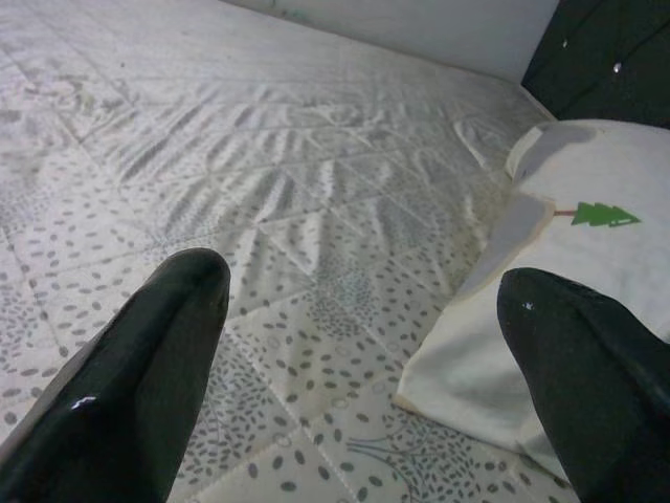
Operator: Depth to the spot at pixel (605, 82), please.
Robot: 89.6 cm
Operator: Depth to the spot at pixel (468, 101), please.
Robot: 98.5 cm
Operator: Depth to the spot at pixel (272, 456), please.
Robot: 24.9 cm
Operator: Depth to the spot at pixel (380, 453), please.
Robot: 26.6 cm
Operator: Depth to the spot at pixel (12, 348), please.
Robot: 25.9 cm
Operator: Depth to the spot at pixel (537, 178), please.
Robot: 43.1 cm
